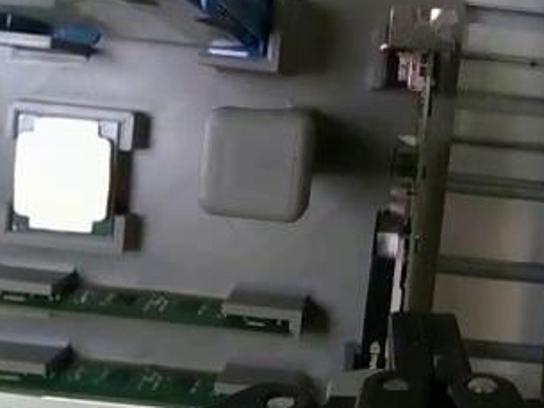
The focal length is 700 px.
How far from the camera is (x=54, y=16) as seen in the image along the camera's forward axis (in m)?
0.28

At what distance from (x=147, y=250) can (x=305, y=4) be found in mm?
137

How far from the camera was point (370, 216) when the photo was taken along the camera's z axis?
12.90 inches

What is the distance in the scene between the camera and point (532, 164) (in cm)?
31.9

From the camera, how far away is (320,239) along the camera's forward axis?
33.1cm

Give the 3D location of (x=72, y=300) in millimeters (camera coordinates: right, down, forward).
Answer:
(-87, 42, 330)

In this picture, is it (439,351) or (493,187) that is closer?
(439,351)

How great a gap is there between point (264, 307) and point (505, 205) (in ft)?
0.40

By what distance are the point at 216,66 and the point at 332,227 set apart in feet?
0.30

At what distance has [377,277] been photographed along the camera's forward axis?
0.26 meters

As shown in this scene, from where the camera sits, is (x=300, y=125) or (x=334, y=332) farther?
(x=334, y=332)

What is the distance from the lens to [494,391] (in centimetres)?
10.9

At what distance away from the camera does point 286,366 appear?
13.35 inches

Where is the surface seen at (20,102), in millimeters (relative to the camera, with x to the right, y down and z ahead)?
(-112, -46, 330)

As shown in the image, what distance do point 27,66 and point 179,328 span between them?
0.14m

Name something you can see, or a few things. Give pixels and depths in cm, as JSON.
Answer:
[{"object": "gpu", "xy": [409, 187], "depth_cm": 24.9}]

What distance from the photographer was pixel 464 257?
1.079ft

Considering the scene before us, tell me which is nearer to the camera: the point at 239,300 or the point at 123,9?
the point at 123,9
